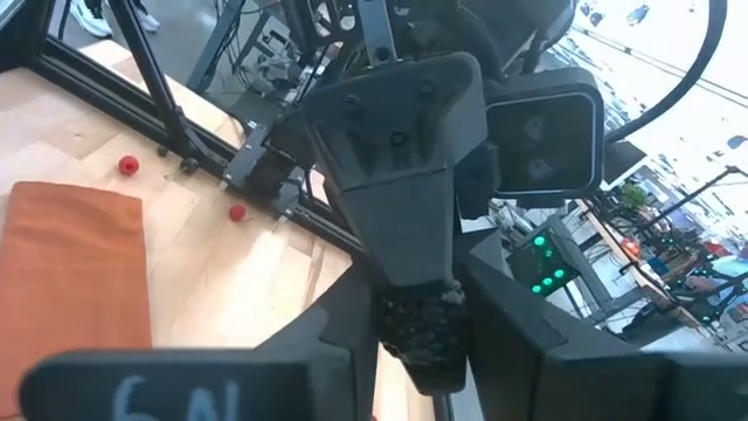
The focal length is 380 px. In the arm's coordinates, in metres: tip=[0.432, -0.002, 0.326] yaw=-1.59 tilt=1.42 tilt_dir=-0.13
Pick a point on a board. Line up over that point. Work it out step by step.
Board: pixel (240, 274)
Spot straight below the gripper: below the image
Gap right in the image ≈ 0.011 m
Gap up in the image ≈ 0.304 m
Image right, in the arm's axes = (cos(yaw), sin(yaw)) = (cos(-1.59), sin(-1.59)) = (-0.019, -1.000)
Image up, in the arm's axes = (-sin(yaw), cos(yaw)) = (1.000, -0.019)
Move = gap right × image right + gap up × image up = 0.011 × (-0.019, -1.000) + 0.304 × (1.000, -0.019) = (0.304, -0.017) m
Goal = tip + move = (0.432, -0.002) + (0.304, -0.017) = (0.736, -0.019) m
Length of the move = √(0.304² + (-0.017)²) = 0.304 m
Lined up before moving (within 0.02 m)? 0.304 ≥ 0.02, so no
